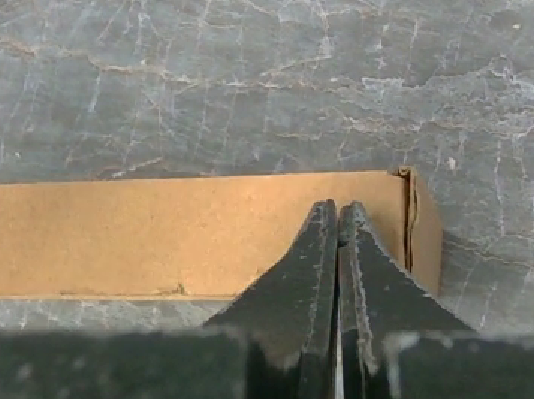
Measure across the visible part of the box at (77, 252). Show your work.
True size ≈ 3.1 cm
Opposite edges: (76, 182), (79, 299)
Size in pixels = √((79 − 76)² + (299 − 182)²) = 117 px
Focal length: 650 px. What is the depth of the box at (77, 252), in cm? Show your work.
Depth = focal length × true size ÷ size in pixels = 650 × 3.1 ÷ 117 = 17.2 cm
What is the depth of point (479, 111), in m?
0.296
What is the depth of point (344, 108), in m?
0.309
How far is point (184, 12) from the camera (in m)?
0.344
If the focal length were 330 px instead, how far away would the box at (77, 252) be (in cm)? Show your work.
Depth = focal length × true size ÷ size in pixels = 330 × 3.1 ÷ 117 = 8.7 cm
